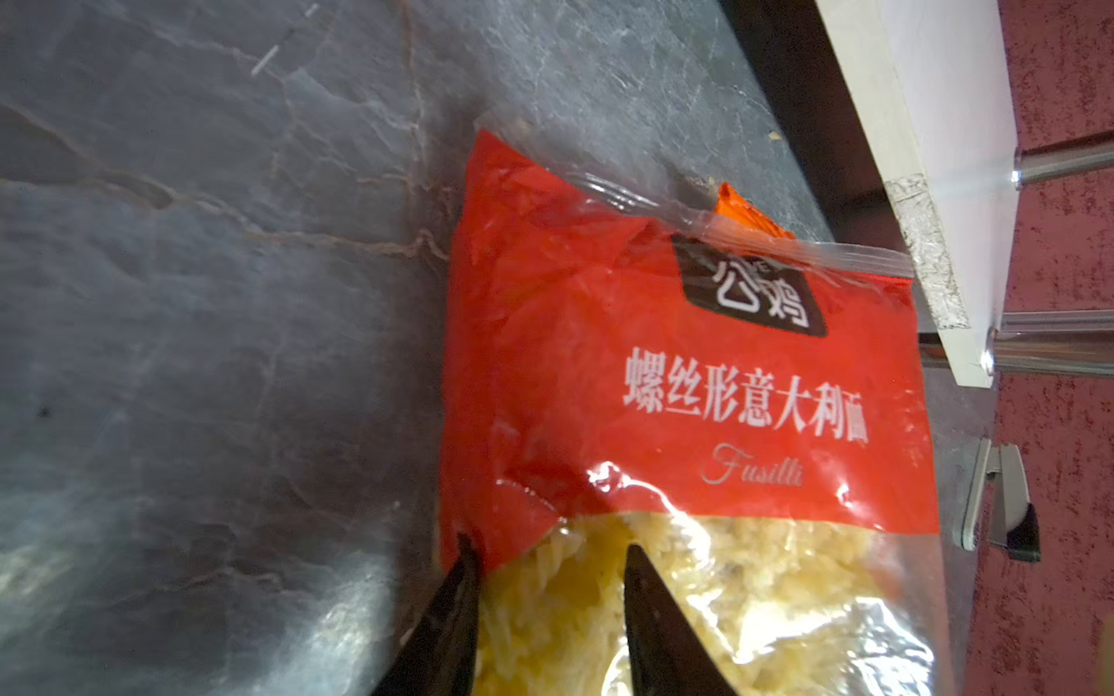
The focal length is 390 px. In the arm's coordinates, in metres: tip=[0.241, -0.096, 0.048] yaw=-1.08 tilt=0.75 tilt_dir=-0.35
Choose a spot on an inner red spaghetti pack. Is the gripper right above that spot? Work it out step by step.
Inner red spaghetti pack: at (686, 383)
Going straight down, the gripper lands at: (549, 572)
Error right in the image ~ 0.029 m
Error up in the image ~ 0.042 m
Image right, in the arm's axes = (cos(yaw), sin(yaw)) = (cos(-1.08), sin(-1.08)) = (0.471, -0.882)
Image up, in the arm's axes = (-sin(yaw), cos(yaw)) = (0.882, 0.471)
Move = error right * image right + error up * image up = 0.029 * (0.471, -0.882) + 0.042 * (0.882, 0.471) = (0.051, -0.006) m
New position = tip + move = (0.241, -0.096) + (0.051, -0.006) = (0.292, -0.102) m
Length of the move = sqrt(0.051**2 + (-0.006)**2) = 0.051 m
Lined up (within 0.02 m)? 0.051 >= 0.02, so no
